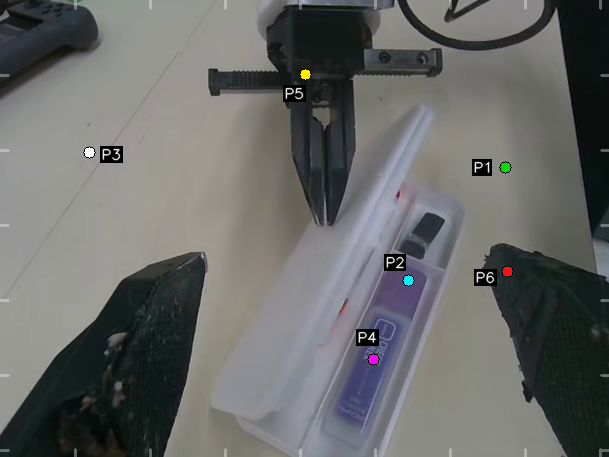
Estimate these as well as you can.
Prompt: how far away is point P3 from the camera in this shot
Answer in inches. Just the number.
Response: 13.6

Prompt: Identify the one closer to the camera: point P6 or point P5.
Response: point P6

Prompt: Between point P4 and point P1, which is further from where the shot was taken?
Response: point P1

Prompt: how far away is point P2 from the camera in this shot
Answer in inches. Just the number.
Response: 10.2

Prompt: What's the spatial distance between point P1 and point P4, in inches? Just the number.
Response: 7.4

